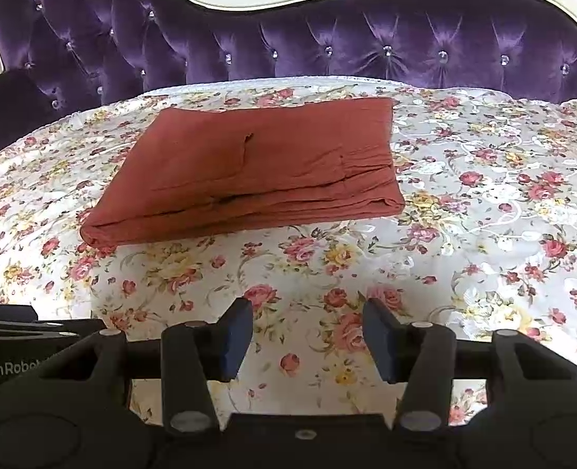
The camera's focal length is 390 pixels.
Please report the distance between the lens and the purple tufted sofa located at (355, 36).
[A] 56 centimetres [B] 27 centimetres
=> A
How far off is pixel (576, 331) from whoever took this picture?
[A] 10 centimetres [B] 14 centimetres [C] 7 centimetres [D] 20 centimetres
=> D
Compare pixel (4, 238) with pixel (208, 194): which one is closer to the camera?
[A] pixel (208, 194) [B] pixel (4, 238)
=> A
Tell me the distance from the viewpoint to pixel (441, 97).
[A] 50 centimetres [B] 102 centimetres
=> A
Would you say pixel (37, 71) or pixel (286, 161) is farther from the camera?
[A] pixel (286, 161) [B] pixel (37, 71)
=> B
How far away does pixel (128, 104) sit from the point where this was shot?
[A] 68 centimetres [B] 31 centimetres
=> A
